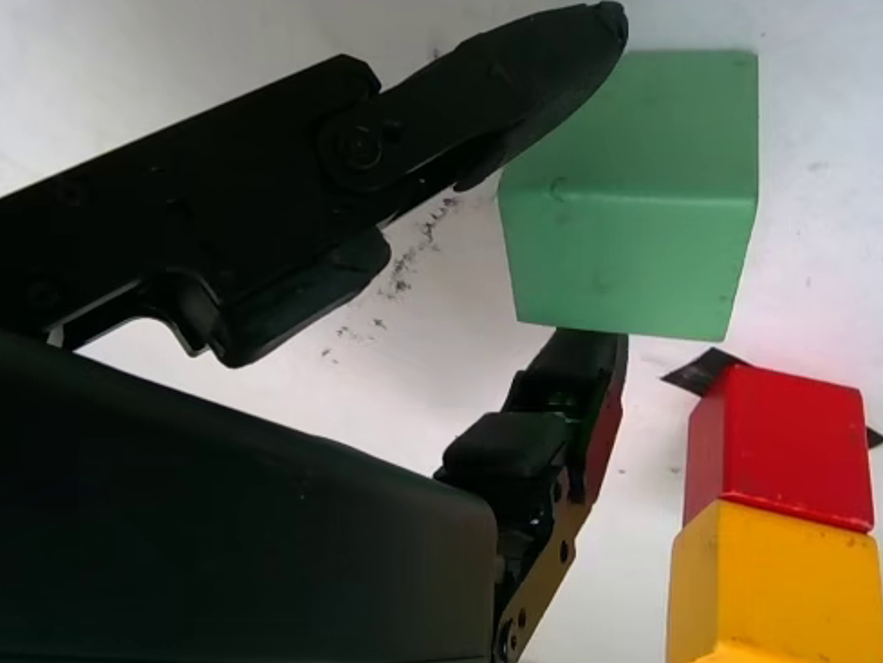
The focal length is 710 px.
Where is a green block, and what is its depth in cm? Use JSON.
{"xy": [629, 208], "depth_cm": 13.2}
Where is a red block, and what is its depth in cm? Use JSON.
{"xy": [777, 439], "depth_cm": 22.8}
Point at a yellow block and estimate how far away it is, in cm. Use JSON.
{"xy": [777, 597], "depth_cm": 20.4}
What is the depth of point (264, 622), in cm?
6.5
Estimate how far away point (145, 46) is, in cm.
19.4
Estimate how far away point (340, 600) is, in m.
0.072
